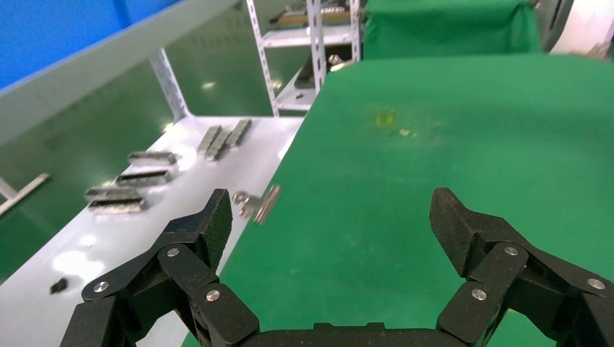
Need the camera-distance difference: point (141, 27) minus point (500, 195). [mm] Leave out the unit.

-156

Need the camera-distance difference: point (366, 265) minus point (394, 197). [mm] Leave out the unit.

-75

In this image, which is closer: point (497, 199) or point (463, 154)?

point (497, 199)

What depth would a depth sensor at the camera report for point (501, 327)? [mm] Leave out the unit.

291

